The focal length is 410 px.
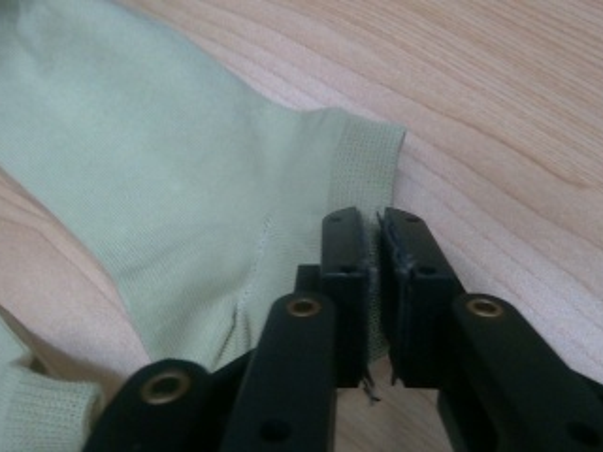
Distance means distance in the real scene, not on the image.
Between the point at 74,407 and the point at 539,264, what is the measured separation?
124 mm

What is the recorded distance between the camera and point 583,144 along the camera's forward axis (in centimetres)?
12.9

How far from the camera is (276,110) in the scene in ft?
0.410

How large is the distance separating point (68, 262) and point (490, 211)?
0.131 m

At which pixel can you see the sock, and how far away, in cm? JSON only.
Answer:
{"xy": [146, 159], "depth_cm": 11.7}

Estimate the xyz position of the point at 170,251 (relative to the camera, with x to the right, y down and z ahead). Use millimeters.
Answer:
(-32, 6, 103)

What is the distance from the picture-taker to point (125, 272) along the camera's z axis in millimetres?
104

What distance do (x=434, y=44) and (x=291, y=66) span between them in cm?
5.3

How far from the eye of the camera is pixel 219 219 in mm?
107

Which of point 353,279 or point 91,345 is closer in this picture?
point 353,279

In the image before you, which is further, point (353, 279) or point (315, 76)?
point (315, 76)

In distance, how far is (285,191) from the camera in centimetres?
11.1

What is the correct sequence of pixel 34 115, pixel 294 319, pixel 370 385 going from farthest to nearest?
pixel 34 115 → pixel 370 385 → pixel 294 319

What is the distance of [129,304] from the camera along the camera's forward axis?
0.343ft

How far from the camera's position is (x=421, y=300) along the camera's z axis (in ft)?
0.239

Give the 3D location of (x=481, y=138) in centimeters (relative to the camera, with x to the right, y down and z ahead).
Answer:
(6.0, -2.9, 13.2)

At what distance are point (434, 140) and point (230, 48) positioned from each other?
8.2cm

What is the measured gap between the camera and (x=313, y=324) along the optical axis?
6.7 centimetres
